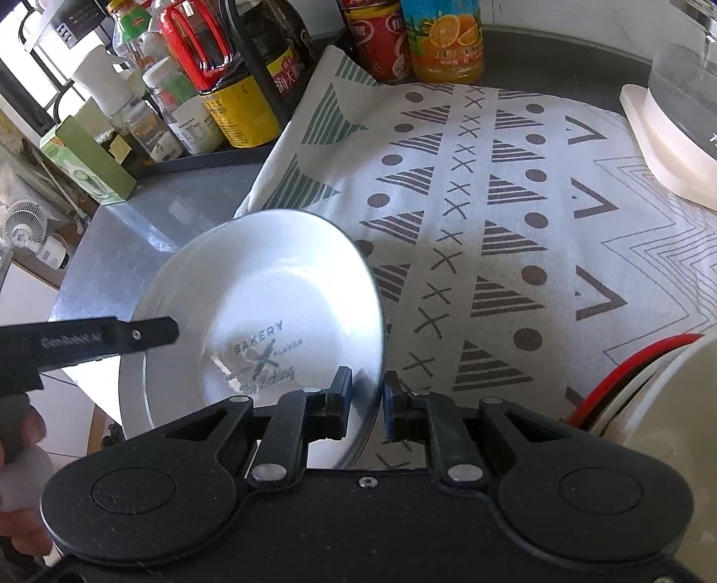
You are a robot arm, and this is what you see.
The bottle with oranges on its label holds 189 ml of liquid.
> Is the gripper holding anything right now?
Yes, its jaws are gripping the rim of a white plate.
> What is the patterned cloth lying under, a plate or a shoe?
Plate
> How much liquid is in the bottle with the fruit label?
189 ml
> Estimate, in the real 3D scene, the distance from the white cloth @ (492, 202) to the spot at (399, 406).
around 0.190 metres
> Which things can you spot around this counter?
Plate, patterned cloth, bottles, jars, green box, small fan
